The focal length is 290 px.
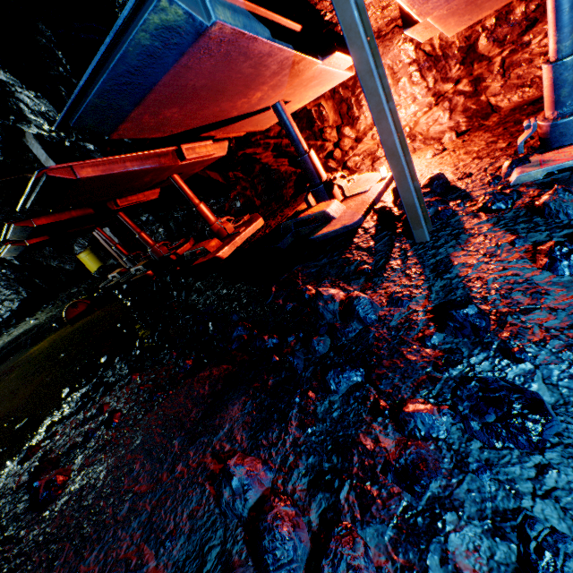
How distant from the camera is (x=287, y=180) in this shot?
6.96 m

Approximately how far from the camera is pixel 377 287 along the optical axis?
92.4 inches

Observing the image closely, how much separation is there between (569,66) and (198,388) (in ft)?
13.2

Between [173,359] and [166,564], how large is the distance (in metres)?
1.97

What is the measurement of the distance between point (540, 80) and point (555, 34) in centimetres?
244

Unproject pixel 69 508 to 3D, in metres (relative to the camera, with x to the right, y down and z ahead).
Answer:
(-1.54, 1.57, 2.03)

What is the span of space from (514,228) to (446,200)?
2.58 feet

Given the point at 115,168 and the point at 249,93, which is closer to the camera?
the point at 249,93

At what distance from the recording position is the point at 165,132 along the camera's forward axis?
10.2 feet

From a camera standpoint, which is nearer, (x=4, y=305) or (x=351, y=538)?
(x=351, y=538)

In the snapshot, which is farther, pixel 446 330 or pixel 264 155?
pixel 264 155

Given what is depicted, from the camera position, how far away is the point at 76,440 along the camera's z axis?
2748 millimetres

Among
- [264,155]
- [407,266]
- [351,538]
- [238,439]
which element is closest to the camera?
[351,538]

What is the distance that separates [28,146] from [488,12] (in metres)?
14.5

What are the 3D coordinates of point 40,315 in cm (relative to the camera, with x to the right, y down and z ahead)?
(-934, 111, 1089)

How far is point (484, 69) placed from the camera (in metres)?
4.26

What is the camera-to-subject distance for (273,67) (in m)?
2.61

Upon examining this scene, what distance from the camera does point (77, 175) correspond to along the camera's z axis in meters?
3.60

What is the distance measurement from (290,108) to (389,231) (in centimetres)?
249

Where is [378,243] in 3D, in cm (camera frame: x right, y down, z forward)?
(90, -43, 281)

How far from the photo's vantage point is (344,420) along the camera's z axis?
159 centimetres

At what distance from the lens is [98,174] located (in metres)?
3.76

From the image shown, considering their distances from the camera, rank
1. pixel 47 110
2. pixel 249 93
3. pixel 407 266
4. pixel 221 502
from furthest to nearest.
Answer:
1. pixel 47 110
2. pixel 249 93
3. pixel 407 266
4. pixel 221 502
